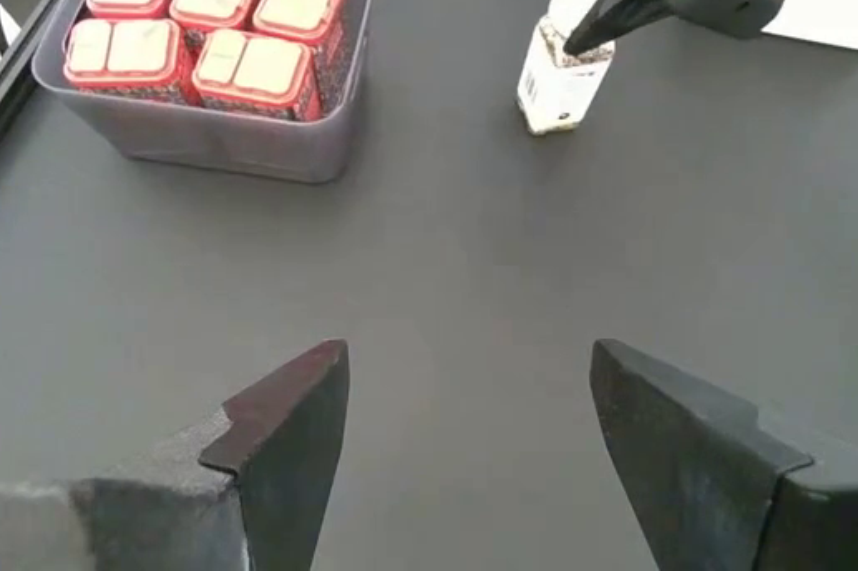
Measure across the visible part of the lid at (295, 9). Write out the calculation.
Physical size ~ 4.4 cm
Endpoints: (262, 2), (328, 17)
Size in the image = sqrt((328 - 262)**2 + (17 - 2)**2) = 68 px
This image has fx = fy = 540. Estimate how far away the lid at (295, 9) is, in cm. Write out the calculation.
Depth = focal length * physical size / size in the image = 540 * 4.4 / 68 = 34.9 cm
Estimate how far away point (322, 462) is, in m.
0.089
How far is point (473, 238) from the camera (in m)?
0.385
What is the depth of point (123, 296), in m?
0.360
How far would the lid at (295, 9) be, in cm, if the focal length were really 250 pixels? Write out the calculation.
Depth = focal length * physical size / size in the image = 250 * 4.4 / 68 = 16.2 cm
